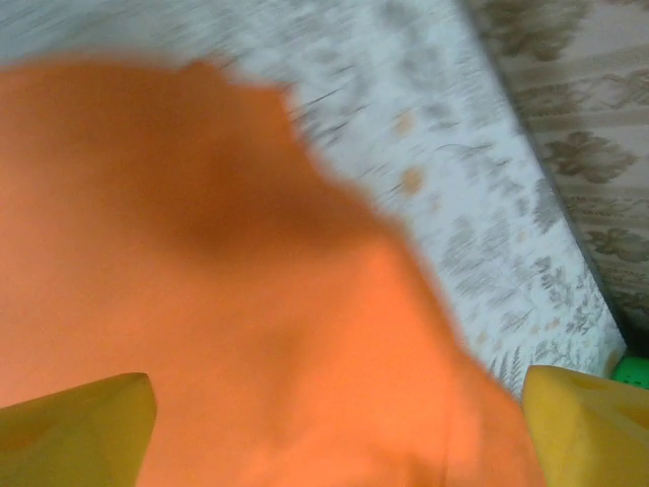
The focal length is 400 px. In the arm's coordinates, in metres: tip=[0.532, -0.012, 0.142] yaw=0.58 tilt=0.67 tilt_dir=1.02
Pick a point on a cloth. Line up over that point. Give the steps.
Cloth: pixel (178, 248)
Going straight down, the gripper lands at: (191, 282)
Offset right in the image ≈ -0.003 m
Offset up in the image ≈ 0.017 m
Image right, in the arm's axes = (cos(yaw), sin(yaw)) = (cos(0.58), sin(0.58)) = (0.836, 0.548)
Image up, in the arm's axes = (-sin(yaw), cos(yaw)) = (-0.548, 0.836)
Move = offset right × image right + offset up × image up = -0.003 × (0.836, 0.548) + 0.017 × (-0.548, 0.836) = (-0.012, 0.013) m
Goal = tip + move = (0.532, -0.012) + (-0.012, 0.013) = (0.520, 0.001) m
Length of the move = √((-0.012)² + 0.013²) = 0.018 m
Lined up to begin with (within 0.02 m)? 0.018 < 0.02, so yes
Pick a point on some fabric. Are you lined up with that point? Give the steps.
Fabric: pixel (402, 107)
Going straight down, the gripper lands at: (191, 282)
Offset right in the image ≈ 0.136 m
Offset up in the image ≈ 0.089 m
Image right, in the arm's axes = (cos(yaw), sin(yaw)) = (cos(0.58), sin(0.58)) = (0.836, 0.548)
Image up, in the arm's axes = (-sin(yaw), cos(yaw)) = (-0.548, 0.836)
Move = offset right × image right + offset up × image up = 0.136 × (0.836, 0.548) + 0.089 × (-0.548, 0.836) = (0.065, 0.149) m
Goal = tip + move = (0.532, -0.012) + (0.065, 0.149) = (0.597, 0.137) m
Length of the move = √(0.065² + 0.149²) = 0.163 m
Lined up (within 0.02 m)? 0.163 ≥ 0.02, so no
